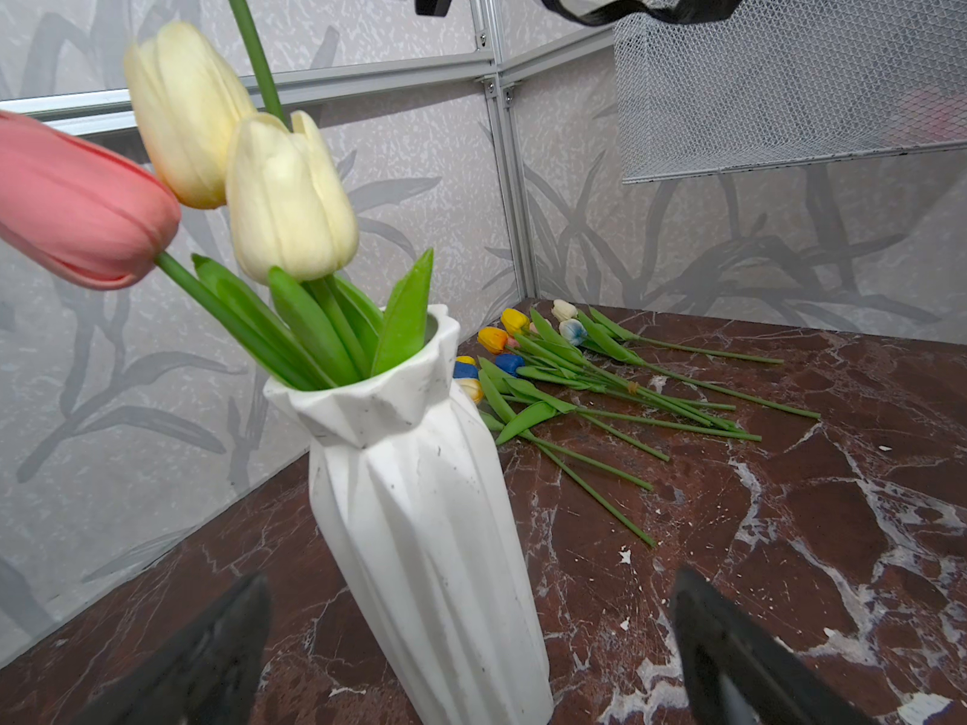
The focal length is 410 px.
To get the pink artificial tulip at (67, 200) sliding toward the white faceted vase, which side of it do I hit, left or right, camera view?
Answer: left
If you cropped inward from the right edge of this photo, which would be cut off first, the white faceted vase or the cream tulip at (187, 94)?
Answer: the white faceted vase
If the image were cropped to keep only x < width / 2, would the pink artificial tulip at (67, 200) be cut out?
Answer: no
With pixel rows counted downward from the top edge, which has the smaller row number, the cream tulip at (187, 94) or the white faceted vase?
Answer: the cream tulip
